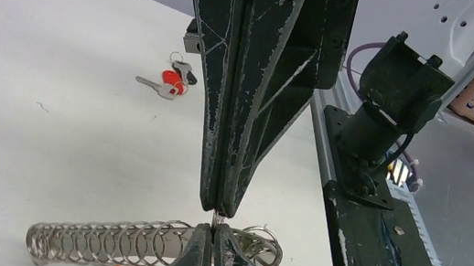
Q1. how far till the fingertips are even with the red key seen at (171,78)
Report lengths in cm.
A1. Approx. 30.8 centimeters.

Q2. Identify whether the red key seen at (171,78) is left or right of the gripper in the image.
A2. Left.

